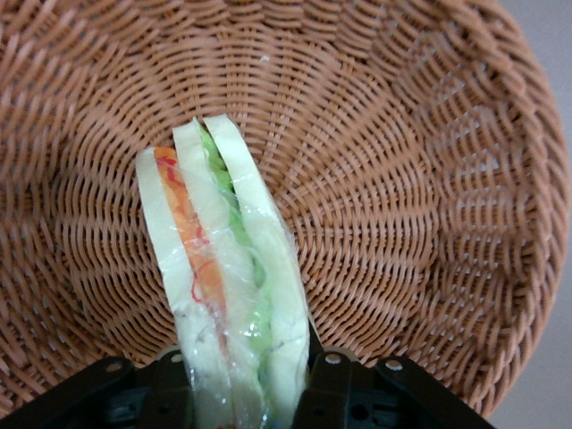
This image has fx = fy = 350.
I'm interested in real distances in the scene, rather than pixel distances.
[INFO] measured distance the spot at (31,155) to the spot at (43,382): 121 millimeters
[INFO] the spot at (99,278) depth estimate: 200 millimeters
[INFO] the spot at (43,382) z distance from camera: 185 millimeters
[INFO] estimated depth of the spot at (158,37): 173 millimeters
[INFO] range to the spot at (331,328): 203 millimeters
[INFO] the spot at (31,155) depth estimate: 177 millimeters
